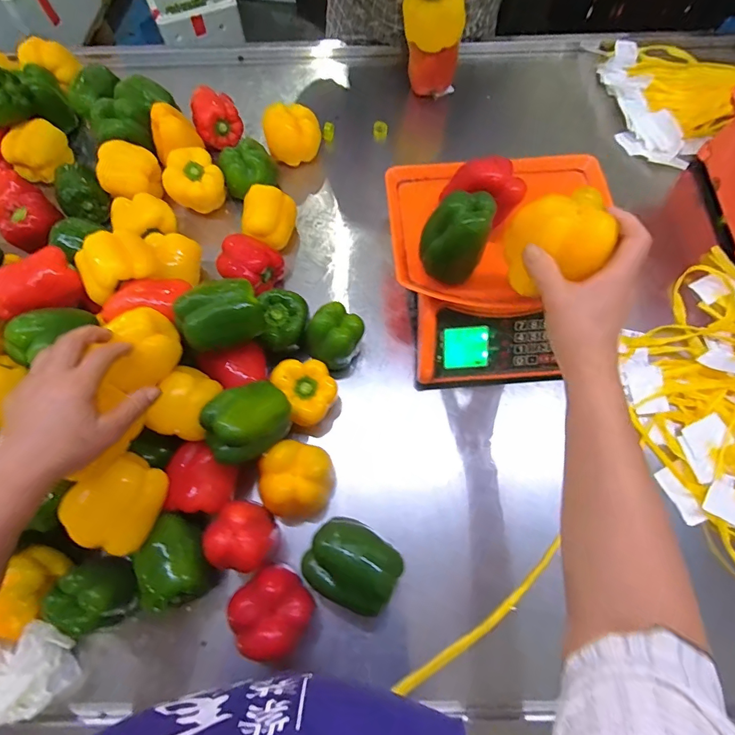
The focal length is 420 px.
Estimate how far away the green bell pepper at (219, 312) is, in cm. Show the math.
Edge pixels: (174, 316), (265, 316)
True span: about 10.7 cm
Span in the image = 265 - 174 = 91 px
Distance = focal length * true span / span in the image = 420 * 10.7 / 91 = 49.4 cm
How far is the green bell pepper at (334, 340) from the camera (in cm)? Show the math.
Edge pixels: (343, 305), (308, 355)
True span: about 8.1 cm
Span in the image = sqrt((343 - 308)^2 + (355 - 305)^2) = 61 px
Distance = focal length * true span / span in the image = 420 * 8.1 / 61 = 55.8 cm
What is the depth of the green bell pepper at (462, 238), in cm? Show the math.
Edge pixels: (479, 191), (447, 285)
True span: about 11.0 cm
Span in the image = sqrt((479 - 447)^2 + (285 - 191)^2) = 99 px
Distance = focal length * true span / span in the image = 420 * 11.0 / 99 = 46.7 cm
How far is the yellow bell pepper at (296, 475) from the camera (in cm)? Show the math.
Edge pixels: (294, 440), (294, 522)
True span: about 9.7 cm
Span in the image = 522 - 440 = 82 px
Distance = focal length * true span / span in the image = 420 * 9.7 / 82 = 49.7 cm
